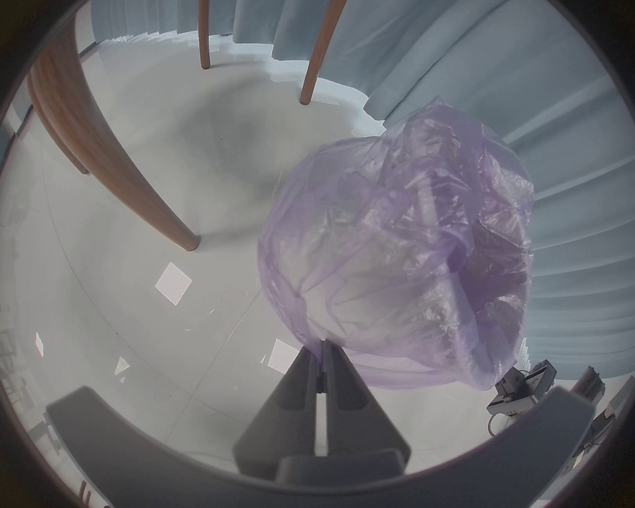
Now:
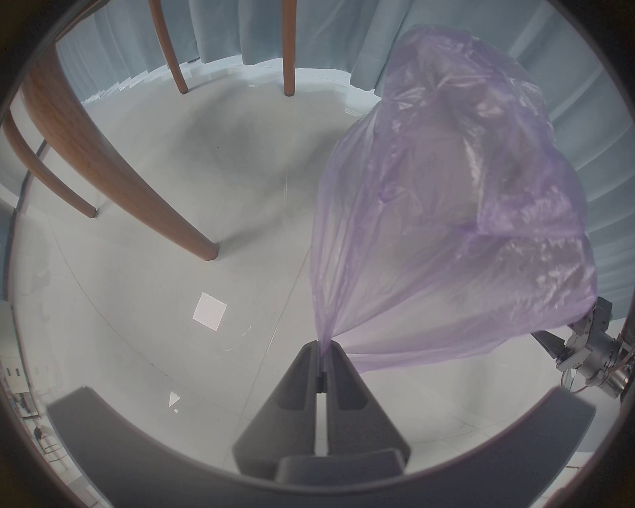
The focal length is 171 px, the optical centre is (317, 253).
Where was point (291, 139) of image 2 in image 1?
[292, 150]
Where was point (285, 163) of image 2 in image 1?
[279, 173]
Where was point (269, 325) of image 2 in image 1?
[232, 319]
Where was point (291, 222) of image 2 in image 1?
[271, 231]
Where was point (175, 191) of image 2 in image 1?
[170, 172]
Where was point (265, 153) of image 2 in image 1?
[264, 158]
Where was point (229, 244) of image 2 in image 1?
[210, 239]
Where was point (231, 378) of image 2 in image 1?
[188, 359]
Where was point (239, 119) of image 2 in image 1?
[249, 115]
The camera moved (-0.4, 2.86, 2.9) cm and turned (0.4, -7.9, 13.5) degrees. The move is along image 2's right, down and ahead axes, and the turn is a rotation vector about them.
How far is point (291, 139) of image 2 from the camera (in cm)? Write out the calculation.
In image 1: (292, 150)
Lens distortion: too large to triangulate
Estimated depth: about 30.1 cm
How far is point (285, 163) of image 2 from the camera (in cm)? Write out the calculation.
In image 1: (279, 173)
Lens distortion: too large to triangulate
Estimated depth: about 28.6 cm
